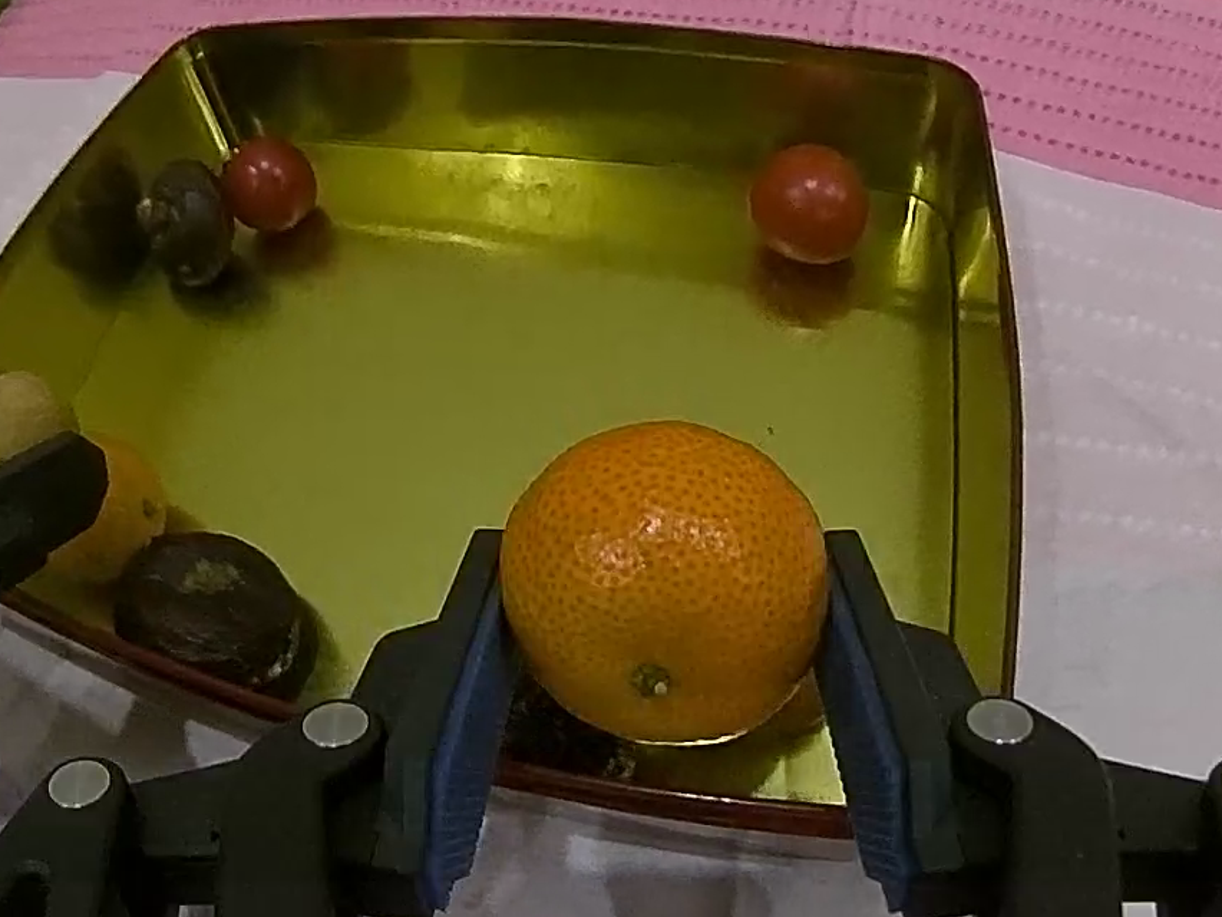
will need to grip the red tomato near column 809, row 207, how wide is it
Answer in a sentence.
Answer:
The physical width of the red tomato near column 809, row 207 comes out to 0.030m.
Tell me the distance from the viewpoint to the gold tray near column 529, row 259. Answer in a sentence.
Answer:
Along the camera's viewing axis, the gold tray near column 529, row 259 is 0.237m out.
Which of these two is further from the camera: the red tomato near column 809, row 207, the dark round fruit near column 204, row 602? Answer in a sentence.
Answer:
Of the red tomato near column 809, row 207 and the dark round fruit near column 204, row 602, the one with the larger depth is the red tomato.
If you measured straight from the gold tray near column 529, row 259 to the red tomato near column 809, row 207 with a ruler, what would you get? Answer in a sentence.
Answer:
The straight-line distance between the gold tray near column 529, row 259 and the red tomato near column 809, row 207 is 0.076m.
